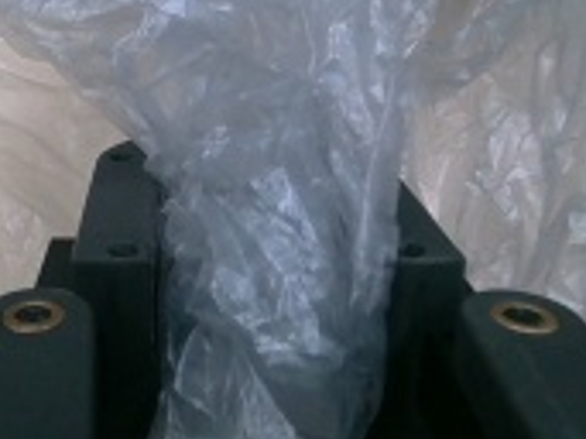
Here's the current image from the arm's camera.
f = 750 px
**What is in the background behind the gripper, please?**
Pale, wrinkled translucent plastic

**Find the distance between the spot at pixel (x=245, y=149) and the camera.**
It's about 9.1 cm away.

**What's the depth to the spot at pixel (x=169, y=396)?**
Depth: 8.6 cm.

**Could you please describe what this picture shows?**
A crumpled, clear plastic bag or film sits between the dark jaws of a gripper, with more translucent plastic behind it.

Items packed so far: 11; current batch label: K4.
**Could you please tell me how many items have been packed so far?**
So far, 11 items have been packed.

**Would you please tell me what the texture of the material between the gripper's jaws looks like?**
Crinkled and shiny

